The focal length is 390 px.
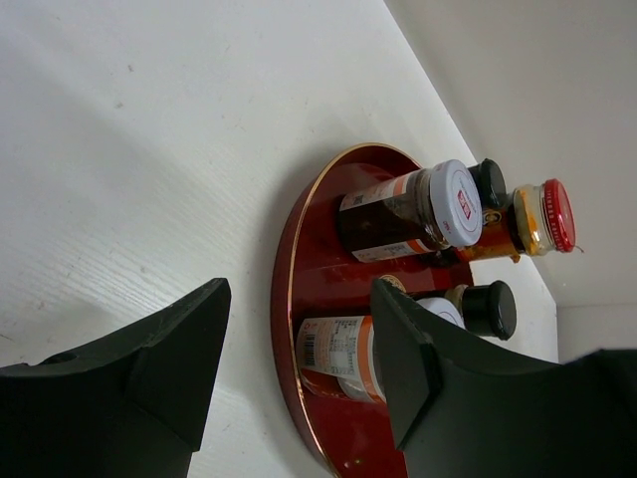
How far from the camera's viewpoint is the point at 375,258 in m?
0.31

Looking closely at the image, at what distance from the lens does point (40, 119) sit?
0.566 ft

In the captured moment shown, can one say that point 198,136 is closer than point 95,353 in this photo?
No

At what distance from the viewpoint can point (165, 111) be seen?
22.0 centimetres

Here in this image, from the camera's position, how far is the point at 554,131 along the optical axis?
55.2 cm

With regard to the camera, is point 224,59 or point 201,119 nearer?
point 201,119

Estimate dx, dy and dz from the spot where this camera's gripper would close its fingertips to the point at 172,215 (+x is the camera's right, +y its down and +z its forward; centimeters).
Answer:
(-7.1, -3.2, 6.3)

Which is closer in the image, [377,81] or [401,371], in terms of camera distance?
[401,371]

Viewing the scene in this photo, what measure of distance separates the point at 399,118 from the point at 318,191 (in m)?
0.19

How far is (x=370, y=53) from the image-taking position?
41.2 cm

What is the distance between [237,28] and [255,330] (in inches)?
8.23

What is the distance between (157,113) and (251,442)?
197 millimetres

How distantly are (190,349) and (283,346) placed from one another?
13.4 centimetres

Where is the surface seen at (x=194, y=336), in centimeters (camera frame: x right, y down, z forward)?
(-3.3, 2.6, 10.9)

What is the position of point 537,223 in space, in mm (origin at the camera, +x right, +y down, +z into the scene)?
(189, -18, 321)

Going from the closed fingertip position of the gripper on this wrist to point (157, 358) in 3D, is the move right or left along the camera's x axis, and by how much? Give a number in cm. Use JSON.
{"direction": "left", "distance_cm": 2.9}

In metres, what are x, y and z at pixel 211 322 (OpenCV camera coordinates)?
(-0.033, 0.025, 0.127)

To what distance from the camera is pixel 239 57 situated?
0.884 feet

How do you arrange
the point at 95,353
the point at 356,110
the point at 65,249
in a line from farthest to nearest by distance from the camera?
the point at 356,110
the point at 65,249
the point at 95,353

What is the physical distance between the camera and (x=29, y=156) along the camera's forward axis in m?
0.17

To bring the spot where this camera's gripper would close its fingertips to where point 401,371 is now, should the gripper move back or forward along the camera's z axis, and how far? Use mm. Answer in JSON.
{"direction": "back", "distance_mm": 53}

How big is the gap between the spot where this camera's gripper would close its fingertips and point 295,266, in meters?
0.12

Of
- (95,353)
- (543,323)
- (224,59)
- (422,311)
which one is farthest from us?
(543,323)

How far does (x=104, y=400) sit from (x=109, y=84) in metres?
0.19

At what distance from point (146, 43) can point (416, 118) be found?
33.9 cm

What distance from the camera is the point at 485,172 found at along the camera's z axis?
0.29m

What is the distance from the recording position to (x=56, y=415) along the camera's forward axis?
0.05m
